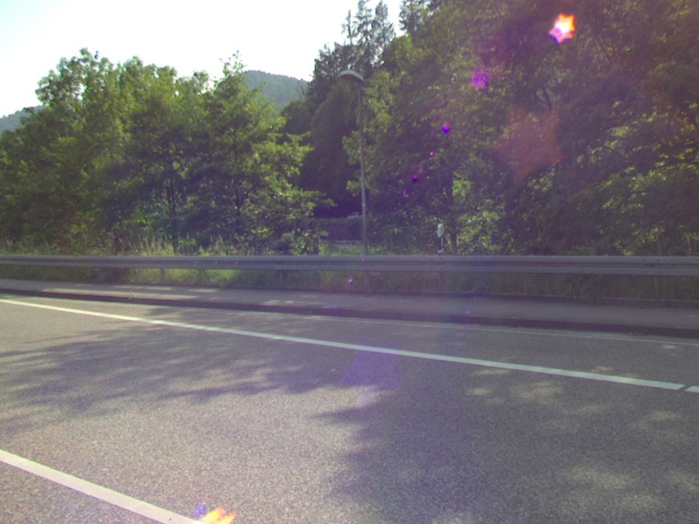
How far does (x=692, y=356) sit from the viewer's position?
8488 mm

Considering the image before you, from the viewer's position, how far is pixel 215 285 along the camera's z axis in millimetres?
17183

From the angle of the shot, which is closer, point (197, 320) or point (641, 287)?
point (641, 287)

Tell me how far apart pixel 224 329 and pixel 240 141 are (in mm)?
14306

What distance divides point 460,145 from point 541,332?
487 inches

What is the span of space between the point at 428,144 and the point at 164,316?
1251cm

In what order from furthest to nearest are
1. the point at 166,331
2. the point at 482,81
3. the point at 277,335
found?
the point at 482,81 > the point at 166,331 > the point at 277,335

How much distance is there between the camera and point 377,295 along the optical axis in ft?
47.4

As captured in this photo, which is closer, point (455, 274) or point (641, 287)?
point (641, 287)

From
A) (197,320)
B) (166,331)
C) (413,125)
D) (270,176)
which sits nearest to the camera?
(166,331)

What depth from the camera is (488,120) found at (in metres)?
18.5

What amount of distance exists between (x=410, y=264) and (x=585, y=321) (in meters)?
4.21

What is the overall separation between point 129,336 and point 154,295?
5.58 metres

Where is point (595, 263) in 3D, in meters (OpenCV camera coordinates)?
(4.21, 0.02, 12.16)

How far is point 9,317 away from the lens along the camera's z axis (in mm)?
14333

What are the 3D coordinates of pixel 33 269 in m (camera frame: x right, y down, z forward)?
(-9.64, 0.19, 22.29)

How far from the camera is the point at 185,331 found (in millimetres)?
11609

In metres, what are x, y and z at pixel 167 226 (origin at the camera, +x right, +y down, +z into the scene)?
(-6.59, -1.28, 26.29)

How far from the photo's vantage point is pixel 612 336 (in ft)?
33.4

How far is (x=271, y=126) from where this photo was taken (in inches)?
1040

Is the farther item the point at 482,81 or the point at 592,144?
the point at 482,81

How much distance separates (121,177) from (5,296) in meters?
7.74

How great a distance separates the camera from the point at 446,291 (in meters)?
13.9
